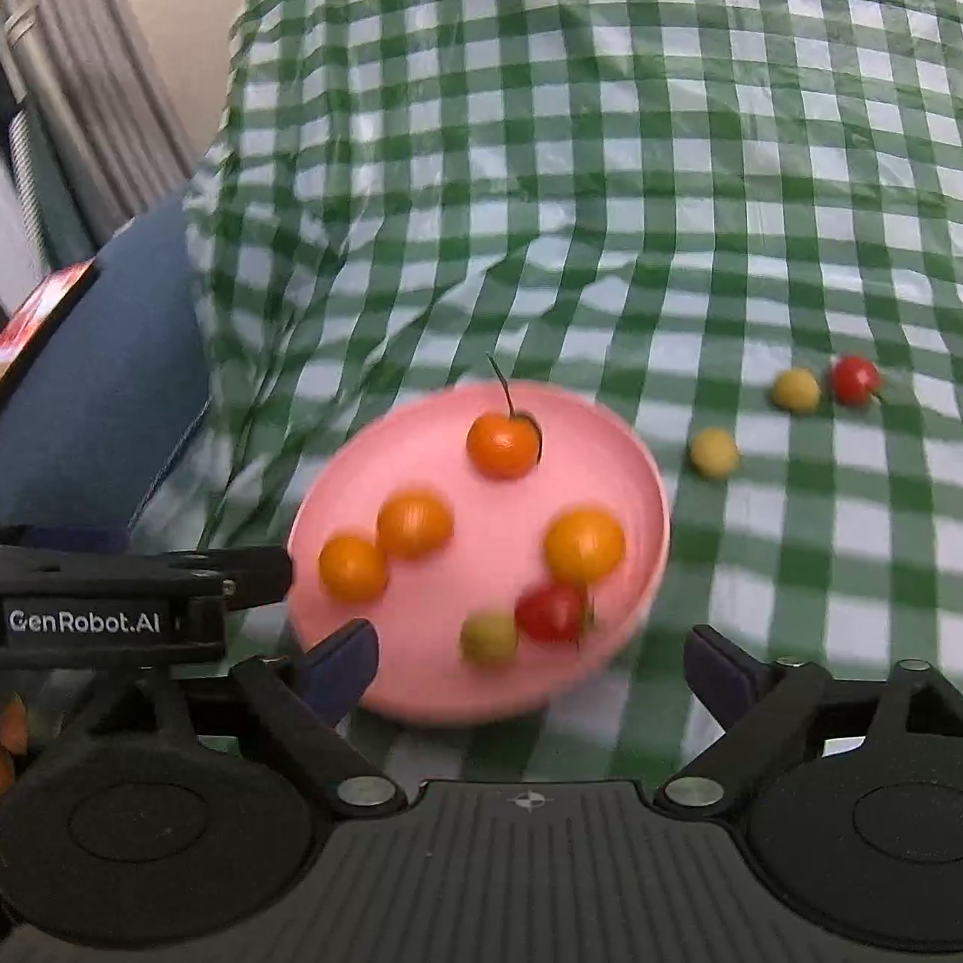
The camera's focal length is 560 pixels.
**Suppose a tracker confused the two and placed the red tomato at <854, 377> at the orange tomato at <585, 539>'s location. In the image, is its error toward the right or left?
A: left
B: right**
A

**A pointer held at the red tomato at <854, 377> should indicate the orange tomato at <585, 539>. Which way in the image does it aim horizontally, right or left?
A: right
B: left**
B

